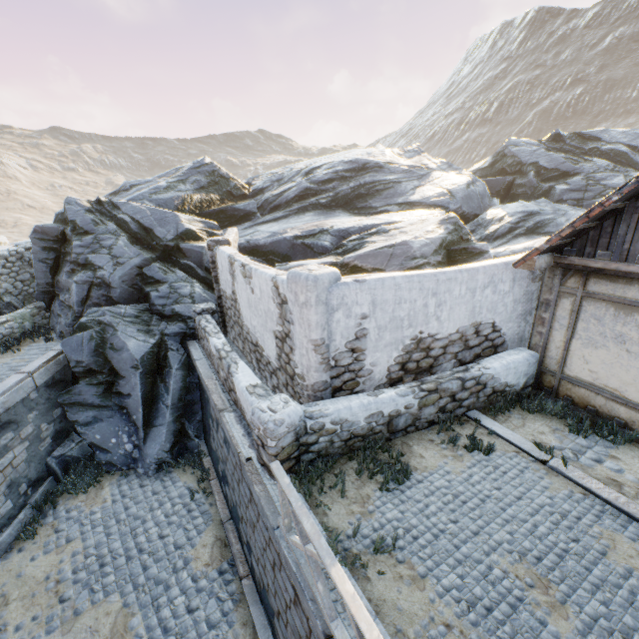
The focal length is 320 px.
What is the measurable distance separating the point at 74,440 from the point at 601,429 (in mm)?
13872

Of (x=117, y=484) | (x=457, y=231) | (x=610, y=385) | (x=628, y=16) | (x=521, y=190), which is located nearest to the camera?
(x=610, y=385)

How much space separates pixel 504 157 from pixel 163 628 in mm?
28057

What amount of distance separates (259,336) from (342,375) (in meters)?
2.76

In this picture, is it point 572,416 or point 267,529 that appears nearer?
point 267,529

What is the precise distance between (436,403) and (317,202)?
14.6 meters

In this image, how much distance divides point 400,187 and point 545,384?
47.7 ft

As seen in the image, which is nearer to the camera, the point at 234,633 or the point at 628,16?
the point at 234,633

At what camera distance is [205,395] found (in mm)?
9797

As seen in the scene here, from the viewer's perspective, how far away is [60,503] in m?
8.92

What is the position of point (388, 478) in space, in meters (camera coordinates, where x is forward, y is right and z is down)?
(5.09, 1.10, 2.54)

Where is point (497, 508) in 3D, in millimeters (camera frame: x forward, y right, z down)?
(4652, 2595, 2755)

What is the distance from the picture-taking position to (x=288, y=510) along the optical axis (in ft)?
13.6

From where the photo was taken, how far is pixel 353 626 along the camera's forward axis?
8.94 feet

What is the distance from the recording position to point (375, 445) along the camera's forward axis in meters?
5.74

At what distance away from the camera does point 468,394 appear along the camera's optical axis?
253 inches

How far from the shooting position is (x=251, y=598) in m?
6.25

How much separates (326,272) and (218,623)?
709 centimetres

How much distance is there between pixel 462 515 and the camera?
4582mm

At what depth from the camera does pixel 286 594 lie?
502cm

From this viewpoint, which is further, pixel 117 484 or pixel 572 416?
pixel 117 484

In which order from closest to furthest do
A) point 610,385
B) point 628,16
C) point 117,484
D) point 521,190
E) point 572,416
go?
point 610,385 → point 572,416 → point 117,484 → point 521,190 → point 628,16

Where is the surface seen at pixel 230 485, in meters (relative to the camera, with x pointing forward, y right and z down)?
(7.74, -2.17, 4.03)
